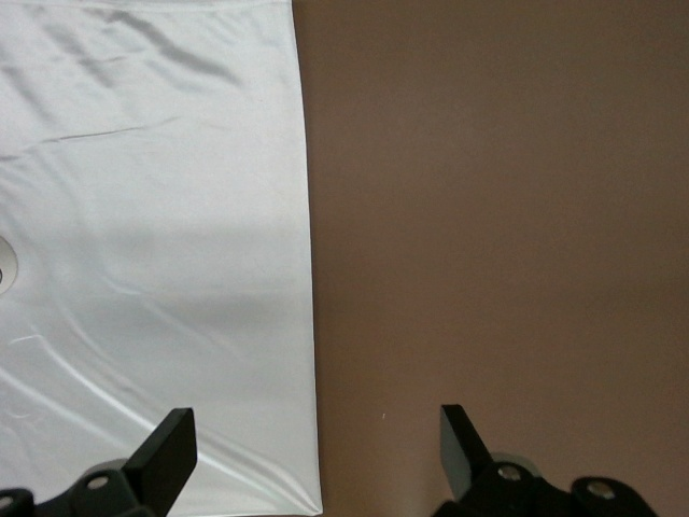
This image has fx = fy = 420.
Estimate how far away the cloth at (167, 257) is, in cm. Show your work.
Physical size: about 36.0 cm
Opposite edges: (17, 257), (309, 257)
Size in pixels = 309 - 17 = 292 px
Distance from the camera = focal length * physical size / size in pixels = 420 * 36.0 / 292 = 51.8 cm
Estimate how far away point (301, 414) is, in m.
0.56
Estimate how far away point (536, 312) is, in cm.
55.0
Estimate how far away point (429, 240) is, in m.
0.53
